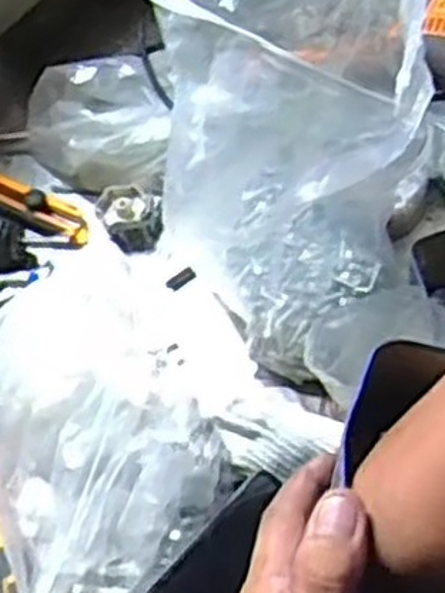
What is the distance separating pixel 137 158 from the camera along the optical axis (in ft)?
2.95

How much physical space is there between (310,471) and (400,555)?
0.10 m

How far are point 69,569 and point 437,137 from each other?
44.5cm

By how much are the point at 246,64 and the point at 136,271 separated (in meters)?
0.33

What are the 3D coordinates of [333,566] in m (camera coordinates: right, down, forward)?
(0.036, 0.088, 0.327)

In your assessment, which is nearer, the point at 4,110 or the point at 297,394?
the point at 297,394

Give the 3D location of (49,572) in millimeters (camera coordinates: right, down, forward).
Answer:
(-112, 180, 670)

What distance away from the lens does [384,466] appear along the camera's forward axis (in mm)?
351

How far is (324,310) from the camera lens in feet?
2.60

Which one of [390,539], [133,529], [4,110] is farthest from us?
[4,110]

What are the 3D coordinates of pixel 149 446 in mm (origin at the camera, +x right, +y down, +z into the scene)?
(-50, 104, 700)

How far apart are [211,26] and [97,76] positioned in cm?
34.6

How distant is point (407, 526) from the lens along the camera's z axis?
334 mm

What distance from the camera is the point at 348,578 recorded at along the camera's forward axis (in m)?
0.33

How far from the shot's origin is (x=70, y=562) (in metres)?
0.70

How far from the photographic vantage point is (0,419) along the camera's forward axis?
27.18 inches

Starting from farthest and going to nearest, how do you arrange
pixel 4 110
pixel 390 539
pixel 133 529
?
pixel 4 110
pixel 133 529
pixel 390 539

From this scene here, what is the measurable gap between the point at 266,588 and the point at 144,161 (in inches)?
22.66

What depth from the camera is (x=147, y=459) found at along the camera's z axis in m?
0.70

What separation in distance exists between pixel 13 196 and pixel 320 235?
293 mm

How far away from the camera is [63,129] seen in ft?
2.99
